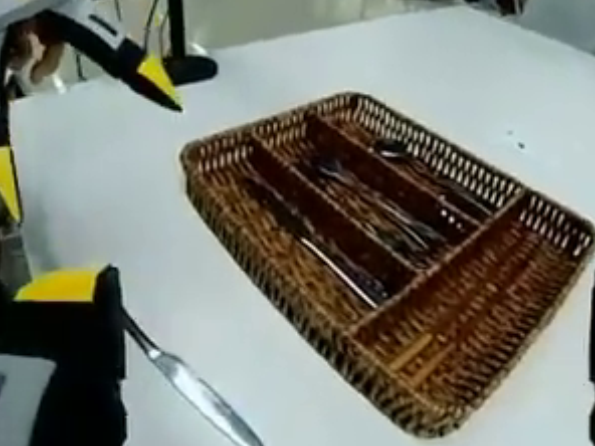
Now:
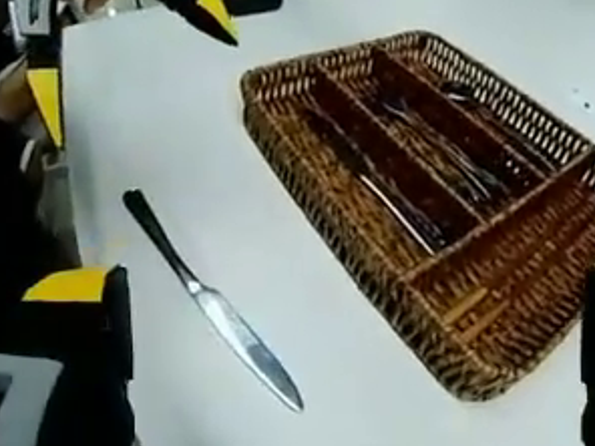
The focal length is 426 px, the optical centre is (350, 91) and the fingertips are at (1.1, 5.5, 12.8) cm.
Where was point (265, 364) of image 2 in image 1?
[229, 420]
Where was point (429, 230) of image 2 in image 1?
[371, 284]
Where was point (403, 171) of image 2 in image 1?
[340, 231]
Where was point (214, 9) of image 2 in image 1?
[155, 76]
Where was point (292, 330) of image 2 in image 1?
[250, 388]
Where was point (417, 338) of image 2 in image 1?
[367, 385]
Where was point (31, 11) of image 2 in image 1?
out of view
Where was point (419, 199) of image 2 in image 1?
[357, 257]
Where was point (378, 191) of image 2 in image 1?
[319, 252]
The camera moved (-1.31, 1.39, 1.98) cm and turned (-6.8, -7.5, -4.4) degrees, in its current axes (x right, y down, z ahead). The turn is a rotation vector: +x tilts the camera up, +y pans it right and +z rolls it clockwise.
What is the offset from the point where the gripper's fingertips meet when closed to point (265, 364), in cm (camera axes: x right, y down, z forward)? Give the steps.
Same point in image 1: (229, 420)
Lens distortion: too large to triangulate
Depth ≈ 22.7 cm
Right of the camera ≈ -5.4 cm
Down from the camera ≈ 17.5 cm
Offset = (right, down, depth) − fingertips = (-5.4, 17.5, 22.7) − (1.1, 5.5, 12.8) = (-6.5, 12.0, 9.9) cm
Would closing now pinch that exact spot? no
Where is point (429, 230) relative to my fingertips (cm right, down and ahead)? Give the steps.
Same point in image 1: (371, 284)
Lens distortion: too large to triangulate
Depth ≈ 32.6 cm
Right of the camera ≈ 6.4 cm
Down from the camera ≈ 11.2 cm
Offset = (right, down, depth) − fingertips = (6.4, 11.2, 32.6) − (1.1, 5.5, 12.8) = (5.3, 5.7, 19.8) cm
Would closing now pinch that exact spot? no
